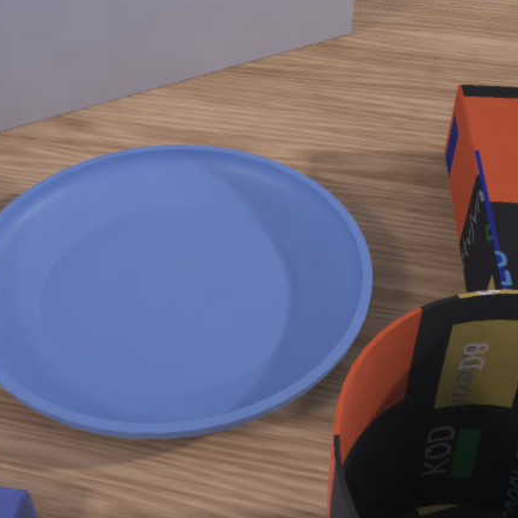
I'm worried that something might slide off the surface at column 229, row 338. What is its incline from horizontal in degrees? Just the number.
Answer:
0
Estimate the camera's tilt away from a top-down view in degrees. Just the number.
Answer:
47
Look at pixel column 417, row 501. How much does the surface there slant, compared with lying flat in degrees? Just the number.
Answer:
81
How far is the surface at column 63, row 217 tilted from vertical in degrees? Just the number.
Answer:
68
